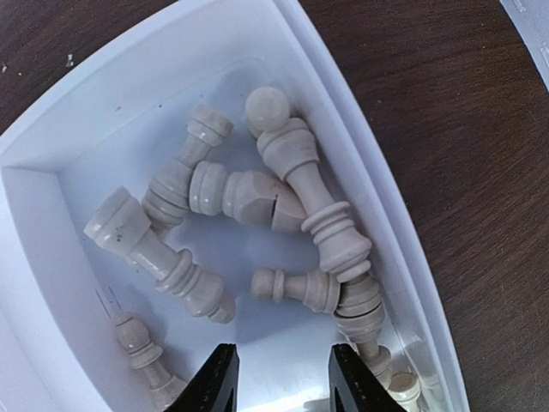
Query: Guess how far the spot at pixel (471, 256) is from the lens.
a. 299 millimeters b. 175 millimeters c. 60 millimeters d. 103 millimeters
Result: d.
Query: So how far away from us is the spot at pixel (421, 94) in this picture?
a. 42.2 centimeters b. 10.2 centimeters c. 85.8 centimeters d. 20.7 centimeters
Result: b.
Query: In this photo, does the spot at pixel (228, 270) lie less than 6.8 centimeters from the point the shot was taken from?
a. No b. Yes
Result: a.
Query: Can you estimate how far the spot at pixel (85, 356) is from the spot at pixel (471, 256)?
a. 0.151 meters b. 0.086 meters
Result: a.
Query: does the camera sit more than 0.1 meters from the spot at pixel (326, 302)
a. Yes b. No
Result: b.
